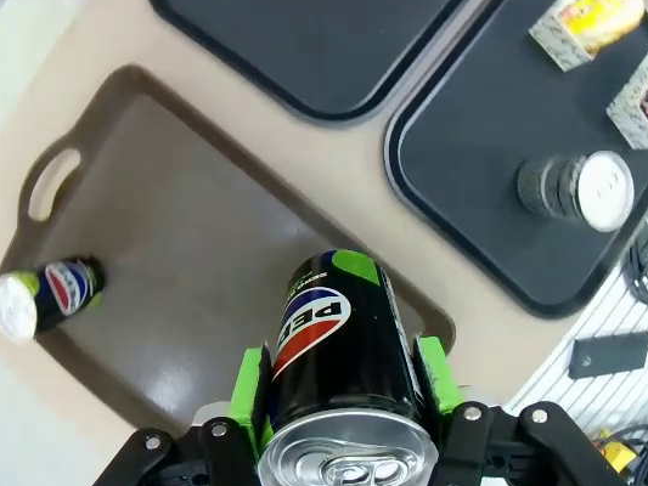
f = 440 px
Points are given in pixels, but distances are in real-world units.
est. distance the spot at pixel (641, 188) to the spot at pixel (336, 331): 16 inches
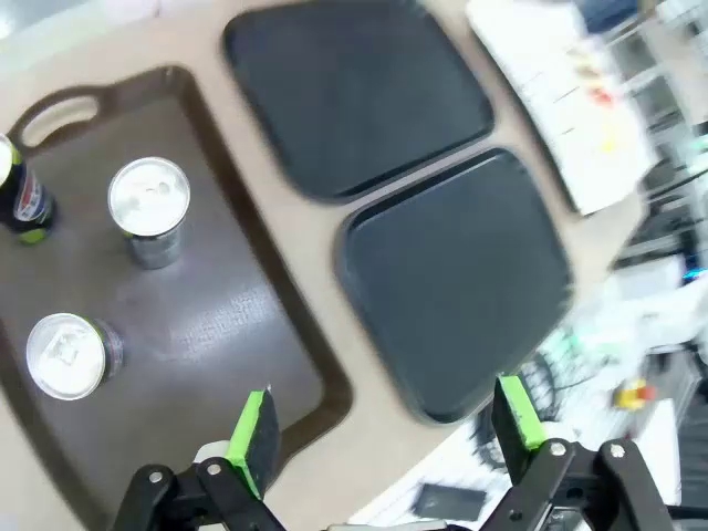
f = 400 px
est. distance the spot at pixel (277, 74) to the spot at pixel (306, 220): 7 inches
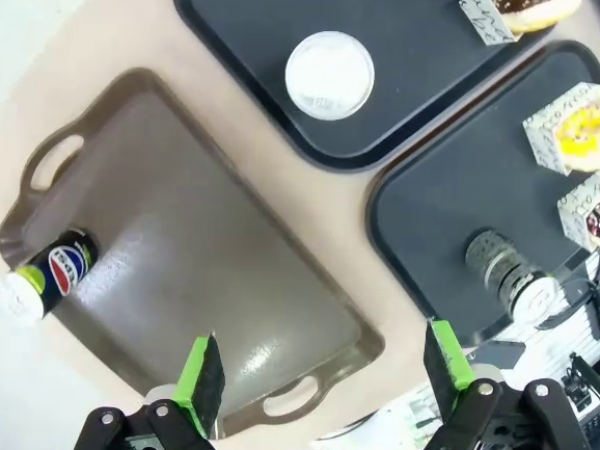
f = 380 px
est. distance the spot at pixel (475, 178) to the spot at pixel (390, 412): 19 inches
